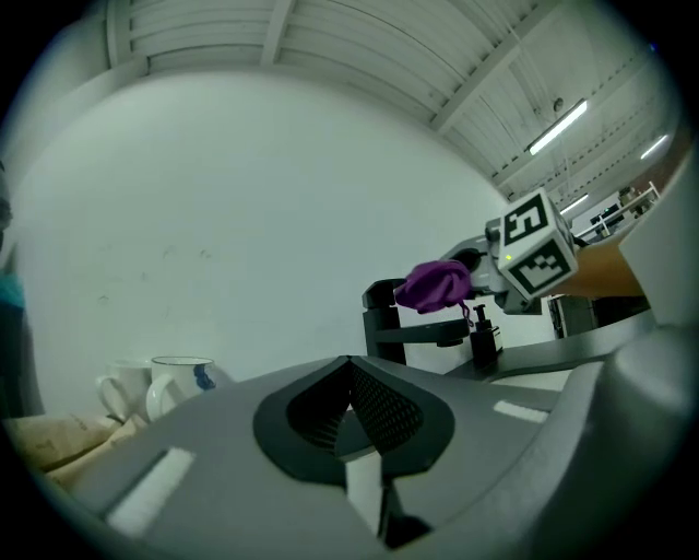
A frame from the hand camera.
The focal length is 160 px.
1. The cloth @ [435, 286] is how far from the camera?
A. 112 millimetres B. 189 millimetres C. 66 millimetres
B
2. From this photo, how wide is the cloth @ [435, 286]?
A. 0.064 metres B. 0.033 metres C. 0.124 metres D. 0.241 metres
A
